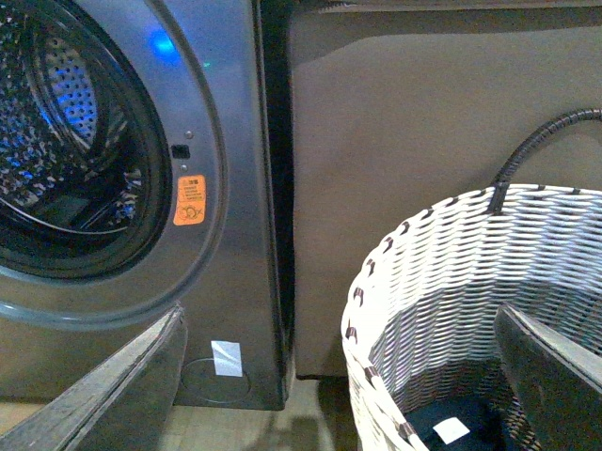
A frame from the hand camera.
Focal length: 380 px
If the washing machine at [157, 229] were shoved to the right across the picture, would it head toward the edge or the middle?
The middle
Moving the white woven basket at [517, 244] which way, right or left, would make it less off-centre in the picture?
Left
